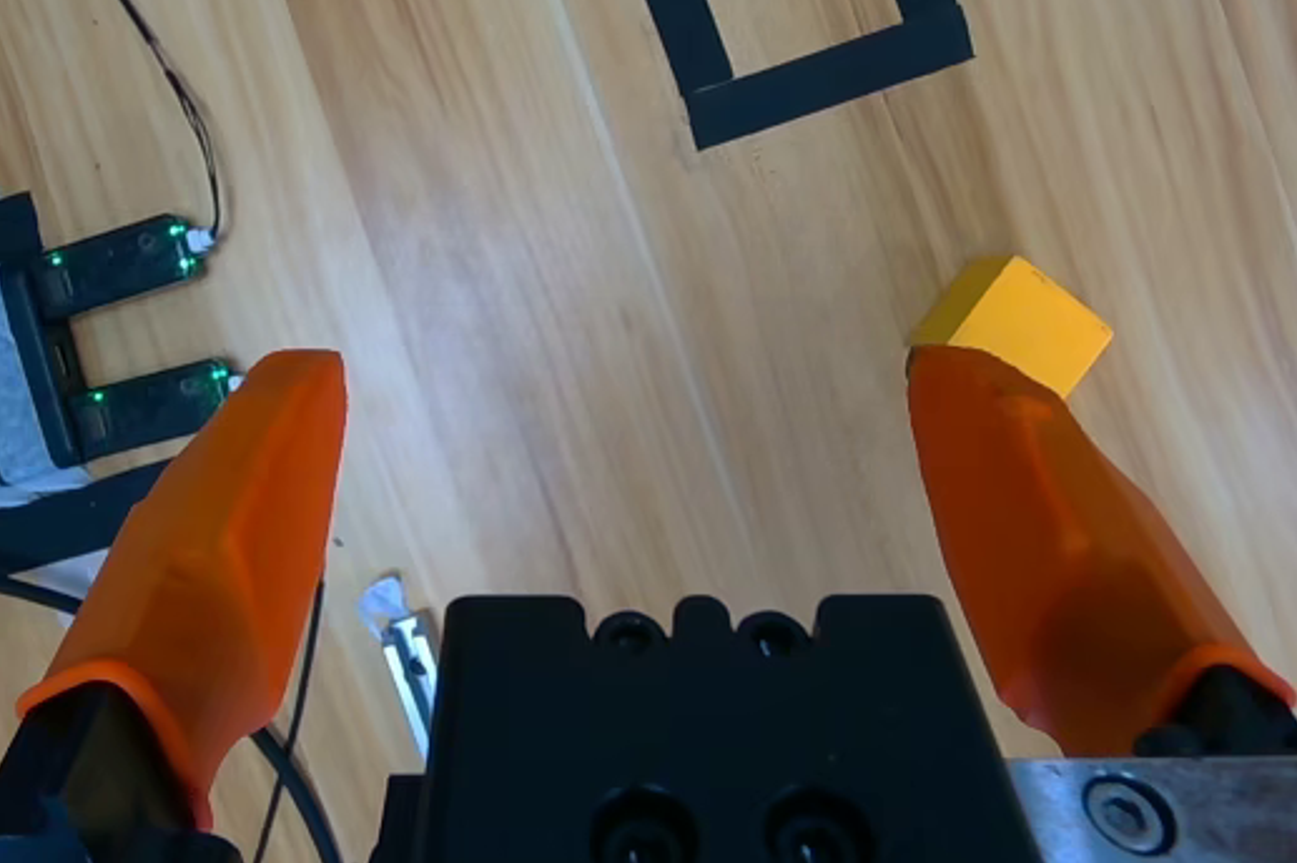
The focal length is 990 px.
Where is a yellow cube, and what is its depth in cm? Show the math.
Pixel: (1004, 307)
Edges: (948, 286), (1076, 382)
Size in the image = √((1076 - 948)² + (382 - 286)²) = 160 px
True size ≈ 5.1 cm
Depth = focal length × true size / size in the image = 990 × 5.1 / 160 = 31.6 cm
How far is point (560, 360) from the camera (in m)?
0.34
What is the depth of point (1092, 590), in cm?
10.0
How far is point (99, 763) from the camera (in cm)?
7.8
